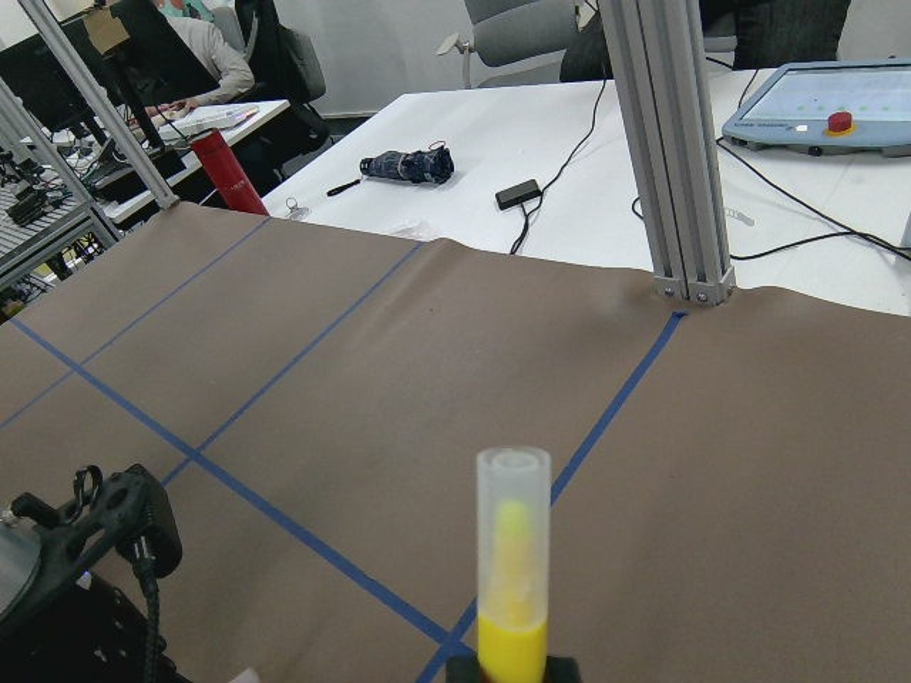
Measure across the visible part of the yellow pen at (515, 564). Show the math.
Physical size ≈ 1.5 cm
Opposite edges: (478, 564), (547, 564)
Size in pixels = 547 − 478 = 69 px
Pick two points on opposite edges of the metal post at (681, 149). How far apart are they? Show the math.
Physical size ≈ 6.5 cm
Opposite edges: (630, 156), (714, 145)
Size in pixels = √((714 − 630)² + (156 − 145)²) = 85 px
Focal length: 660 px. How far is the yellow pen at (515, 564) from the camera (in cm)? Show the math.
Distance from the camera = focal length × physical size ÷ size in pixels = 660 × 1.5 ÷ 69 = 14.3 cm
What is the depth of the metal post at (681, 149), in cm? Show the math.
Distance from the camera = focal length × physical size ÷ size in pixels = 660 × 6.5 ÷ 85 = 50.5 cm
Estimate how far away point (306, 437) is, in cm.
67.8
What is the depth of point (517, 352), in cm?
65.7
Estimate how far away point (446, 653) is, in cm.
45.0
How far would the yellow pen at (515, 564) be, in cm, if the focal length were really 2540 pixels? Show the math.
Distance from the camera = focal length × physical size ÷ size in pixels = 2540 × 1.5 ÷ 69 = 55.2 cm
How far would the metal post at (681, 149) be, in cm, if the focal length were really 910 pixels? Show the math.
Distance from the camera = focal length × physical size ÷ size in pixels = 910 × 6.5 ÷ 85 = 69.6 cm
